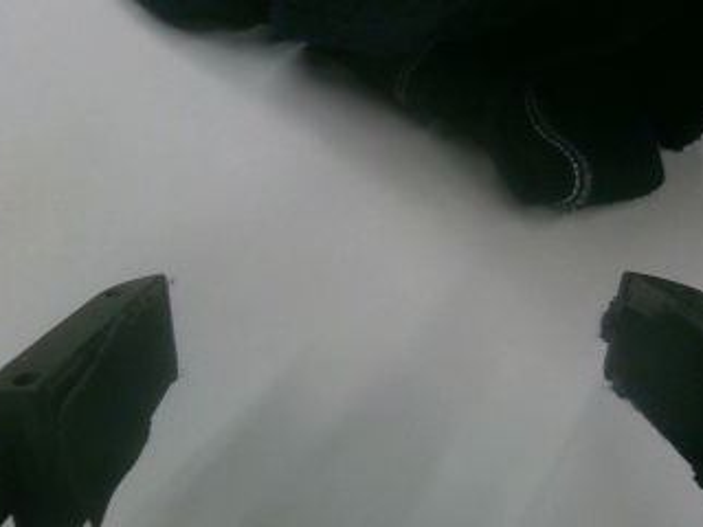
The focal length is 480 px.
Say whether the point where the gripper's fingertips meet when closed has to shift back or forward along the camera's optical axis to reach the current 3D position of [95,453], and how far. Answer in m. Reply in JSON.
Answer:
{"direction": "back", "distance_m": 0.046}

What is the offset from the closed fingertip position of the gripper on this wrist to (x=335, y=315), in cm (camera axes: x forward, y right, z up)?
(3.6, -1.2, -0.9)

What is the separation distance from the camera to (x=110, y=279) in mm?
151

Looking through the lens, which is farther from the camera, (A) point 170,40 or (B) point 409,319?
(A) point 170,40

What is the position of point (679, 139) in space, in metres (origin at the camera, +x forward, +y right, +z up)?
(0.210, 0.143, 0.054)

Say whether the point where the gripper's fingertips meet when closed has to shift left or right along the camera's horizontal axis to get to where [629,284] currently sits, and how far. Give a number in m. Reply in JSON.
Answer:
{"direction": "right", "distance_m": 0.044}

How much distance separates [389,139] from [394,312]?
0.085 m

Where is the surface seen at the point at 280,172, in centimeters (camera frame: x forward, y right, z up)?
(18.6, -2.8, 3.6)

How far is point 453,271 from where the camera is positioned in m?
0.162

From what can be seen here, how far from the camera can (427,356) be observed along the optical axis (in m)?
0.143

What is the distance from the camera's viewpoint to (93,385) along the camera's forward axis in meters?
0.068

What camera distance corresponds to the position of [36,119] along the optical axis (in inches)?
7.72

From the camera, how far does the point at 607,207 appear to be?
0.186 m

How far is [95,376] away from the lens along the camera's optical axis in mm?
69

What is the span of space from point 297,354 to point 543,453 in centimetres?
7.2

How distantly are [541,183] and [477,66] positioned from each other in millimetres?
58

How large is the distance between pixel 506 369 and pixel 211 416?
0.085 meters

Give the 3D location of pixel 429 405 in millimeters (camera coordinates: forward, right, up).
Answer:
(134, 22, -40)

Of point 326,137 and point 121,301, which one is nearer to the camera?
point 121,301

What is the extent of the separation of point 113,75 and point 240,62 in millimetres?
59

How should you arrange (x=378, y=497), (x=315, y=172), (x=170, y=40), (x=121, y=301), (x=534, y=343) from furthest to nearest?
(x=170, y=40) → (x=315, y=172) → (x=534, y=343) → (x=378, y=497) → (x=121, y=301)

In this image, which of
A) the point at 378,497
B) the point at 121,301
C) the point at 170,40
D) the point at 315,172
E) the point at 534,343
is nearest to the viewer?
the point at 121,301

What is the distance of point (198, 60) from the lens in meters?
0.230

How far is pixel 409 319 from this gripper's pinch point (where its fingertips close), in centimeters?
3.9

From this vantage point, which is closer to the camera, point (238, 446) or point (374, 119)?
point (238, 446)

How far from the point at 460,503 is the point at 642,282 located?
0.071 meters

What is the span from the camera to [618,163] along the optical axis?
19.3 cm
